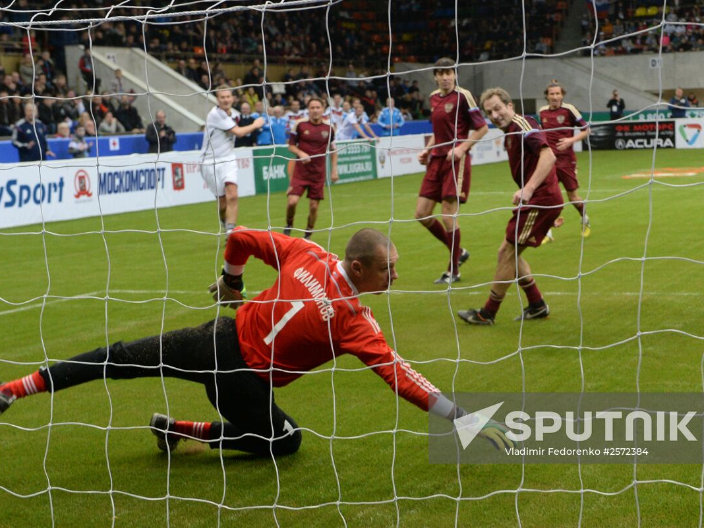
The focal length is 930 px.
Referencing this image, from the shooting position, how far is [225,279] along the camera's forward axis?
4.53 meters

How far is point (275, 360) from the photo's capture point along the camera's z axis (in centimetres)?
417

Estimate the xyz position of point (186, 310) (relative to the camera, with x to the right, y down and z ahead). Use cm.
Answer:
(-146, 41, 830)

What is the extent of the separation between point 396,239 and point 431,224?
3.26m

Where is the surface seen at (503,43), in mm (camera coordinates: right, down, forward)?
(6041, -8783, 36569)

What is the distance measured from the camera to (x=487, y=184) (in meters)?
20.2

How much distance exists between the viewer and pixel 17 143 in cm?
1769

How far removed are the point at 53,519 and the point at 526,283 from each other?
416 centimetres

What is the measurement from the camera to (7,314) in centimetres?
849

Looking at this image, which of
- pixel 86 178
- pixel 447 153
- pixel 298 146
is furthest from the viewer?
pixel 86 178

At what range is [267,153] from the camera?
66.7 ft

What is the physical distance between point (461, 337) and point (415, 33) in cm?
3359

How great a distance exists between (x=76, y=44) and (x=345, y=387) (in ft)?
76.1

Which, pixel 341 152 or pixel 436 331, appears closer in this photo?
pixel 436 331

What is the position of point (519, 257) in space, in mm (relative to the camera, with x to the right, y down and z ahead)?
(1408, -55, 7716)

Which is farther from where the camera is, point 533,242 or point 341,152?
point 341,152

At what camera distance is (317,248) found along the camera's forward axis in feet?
14.1

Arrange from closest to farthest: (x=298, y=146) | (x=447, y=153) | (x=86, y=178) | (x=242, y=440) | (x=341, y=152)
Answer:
(x=242, y=440), (x=447, y=153), (x=298, y=146), (x=86, y=178), (x=341, y=152)

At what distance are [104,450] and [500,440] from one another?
2269 mm

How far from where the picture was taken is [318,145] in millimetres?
13436

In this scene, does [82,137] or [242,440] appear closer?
[242,440]

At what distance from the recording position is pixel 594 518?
3691 millimetres

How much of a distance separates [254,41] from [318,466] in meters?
27.8
